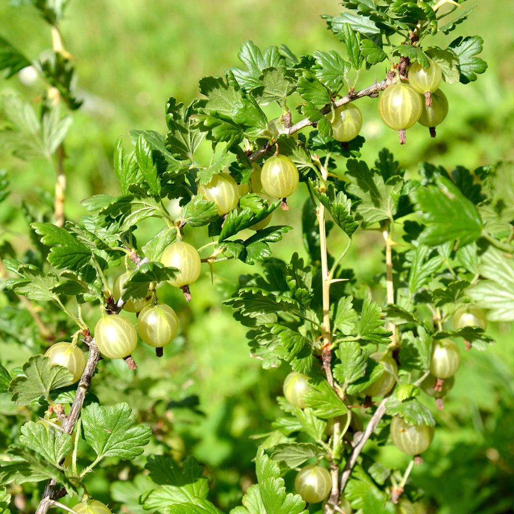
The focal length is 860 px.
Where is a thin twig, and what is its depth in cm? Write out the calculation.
Location: (362, 443)
Opposite edges: (339, 489), (386, 398)
Apparent size = √((386 - 339)² + (489 - 398)²) = 102 px
Physical size ≈ 4.7 cm
Depth = focal length · physical size / apparent size = 860 · 4.7 / 102 = 39.6 cm
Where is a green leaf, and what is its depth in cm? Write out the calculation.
Location: (446, 214)
Opposite edges: (421, 187), (472, 241)
Apparent size = √((472 - 421)² + (241 - 187)²) = 74 px
Physical size ≈ 2.8 cm
Depth = focal length · physical size / apparent size = 860 · 2.8 / 74 = 32.5 cm
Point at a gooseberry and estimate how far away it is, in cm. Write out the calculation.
Location: (400, 108)
Opposite edges: (399, 83), (402, 144)
Apparent size = √((402 - 399)² + (144 - 83)²) = 61 px
Physical size ≈ 2.6 cm
Depth = focal length · physical size / apparent size = 860 · 2.6 / 61 = 36.7 cm
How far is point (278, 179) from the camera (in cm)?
35.5
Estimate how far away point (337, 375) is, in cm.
38.5
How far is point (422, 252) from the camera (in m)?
0.405
